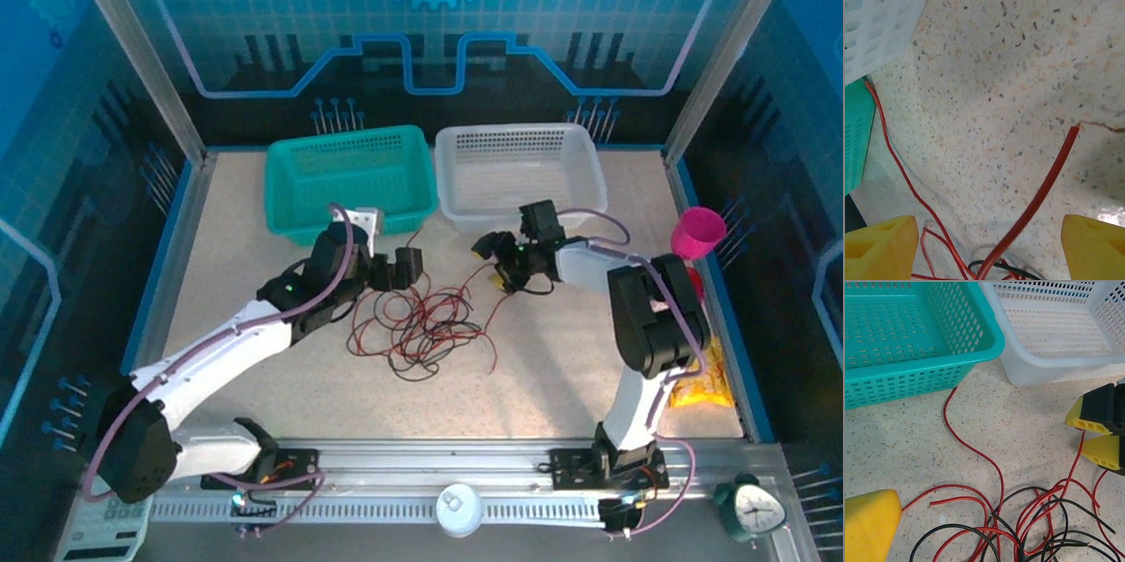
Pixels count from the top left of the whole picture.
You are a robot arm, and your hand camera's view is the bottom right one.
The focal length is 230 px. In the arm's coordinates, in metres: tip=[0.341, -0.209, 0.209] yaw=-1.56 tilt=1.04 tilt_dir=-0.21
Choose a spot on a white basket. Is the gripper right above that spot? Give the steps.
White basket: at (1058, 365)
Spot straight below the gripper: (953, 533)
Error right in the picture: about 0.088 m
Error up in the picture: about 0.180 m
Picture right, in the arm's axes = (cos(yaw), sin(yaw)) = (cos(-1.56), sin(-1.56)) = (0.011, -1.000)
Picture up, in the arm's axes = (-sin(yaw), cos(yaw)) = (1.000, 0.011)
Move = error right * picture right + error up * picture up = 0.088 * (0.011, -1.000) + 0.180 * (1.000, 0.011) = (0.181, -0.086) m
New position = tip + move = (0.341, -0.209) + (0.181, -0.086) = (0.522, -0.295) m
Distance to move = sqrt(0.181^2 + (-0.086)^2) = 0.200 m
Lined up (within 0.02 m)? 0.200 >= 0.02, so no
